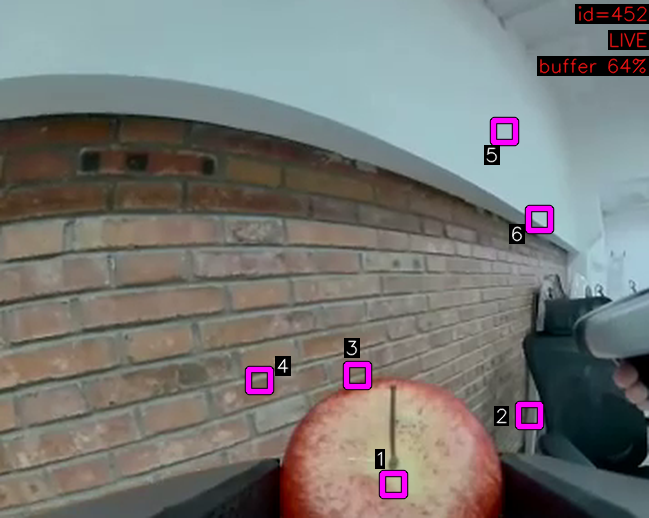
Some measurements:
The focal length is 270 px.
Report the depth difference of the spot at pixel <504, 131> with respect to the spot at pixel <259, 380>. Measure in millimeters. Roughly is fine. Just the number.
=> 487
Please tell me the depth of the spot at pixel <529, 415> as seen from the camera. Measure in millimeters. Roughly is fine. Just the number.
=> 1086
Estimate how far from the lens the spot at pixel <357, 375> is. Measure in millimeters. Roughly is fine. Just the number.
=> 565
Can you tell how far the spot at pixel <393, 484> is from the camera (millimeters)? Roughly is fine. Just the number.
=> 39
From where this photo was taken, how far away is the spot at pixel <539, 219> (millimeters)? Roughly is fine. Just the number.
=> 1089
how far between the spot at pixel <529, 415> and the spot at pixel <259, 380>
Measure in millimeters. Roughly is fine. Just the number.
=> 1557
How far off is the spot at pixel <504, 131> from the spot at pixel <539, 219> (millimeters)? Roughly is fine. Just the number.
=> 466
